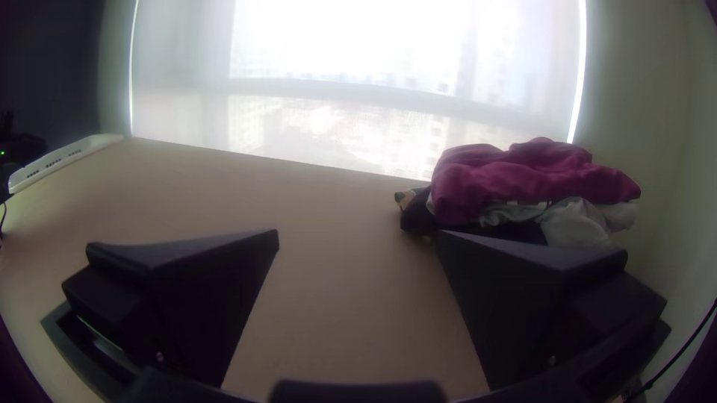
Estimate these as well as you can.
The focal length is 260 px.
Question: If I'm looking through this camera, how far away is the red cloth @ (515, 180)? Use a full sentence.
Answer: The red cloth @ (515, 180) is at a depth of 24.4 centimetres.

Question: In this photo, does pixel (217, 120) lie less than 130 centimetres from the point the shot was taken from? Write 1 for yes and 0 for no.
Answer: 1

Question: At what distance from the camera does pixel (468, 378) appear? Use a full sentence.
Answer: The photo places pixel (468, 378) at a depth of 14.6 centimetres.

Question: What distance is there between pixel (484, 320) and the red cloth @ (515, 180)? Use a full sentence.
Answer: Pixel (484, 320) and the red cloth @ (515, 180) sit about 22.3 centimetres from each other.

Question: Find the real distance, not the image one, between pixel (180, 176) and pixel (217, 120). Use a full sentence.
Answer: A string stretched from pixel (180, 176) to pixel (217, 120) would measure 46.1 centimetres.

Question: Estimate, in the real 3D scene, the distance from pixel (337, 248) to pixel (278, 182). Use a full sentence.
Answer: The distance of pixel (337, 248) from pixel (278, 182) is about 21.9 centimetres.

Question: Can you tell how far pixel (278, 182) is from the camera? Use a full sentence.
Answer: The distance between the lens and pixel (278, 182) is 47.5 centimetres.

Question: Pixel (180, 176) — depth? Use a full sentence.
Answer: Pixel (180, 176) has a depth from the camera of 44.3 centimetres.

